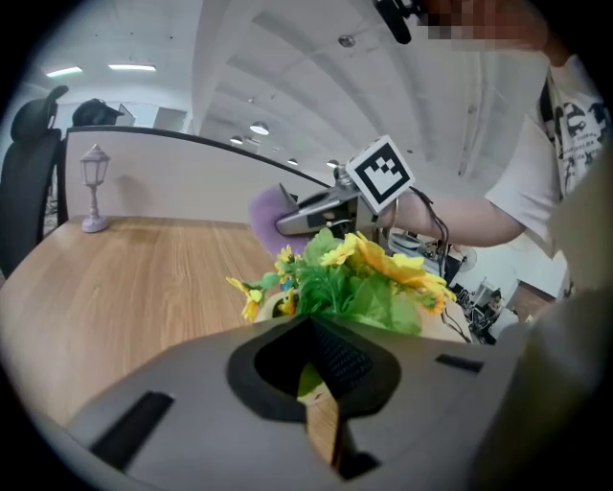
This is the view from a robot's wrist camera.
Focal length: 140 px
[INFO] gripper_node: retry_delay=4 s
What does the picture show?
A wide-angle view of an office with a wooden table, a small decorative lamp post, yellow flowers with green leaves, and a person's arm beside a gripper holding something purple.
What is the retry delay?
4 s
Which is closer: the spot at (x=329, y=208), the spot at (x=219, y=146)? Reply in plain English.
The spot at (x=329, y=208) is in front.
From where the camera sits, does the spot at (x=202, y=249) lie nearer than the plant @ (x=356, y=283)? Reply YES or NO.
NO
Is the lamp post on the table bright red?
No, it is a pale lavender color.
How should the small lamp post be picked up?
Grip it gently around its slim post and keep it upright.
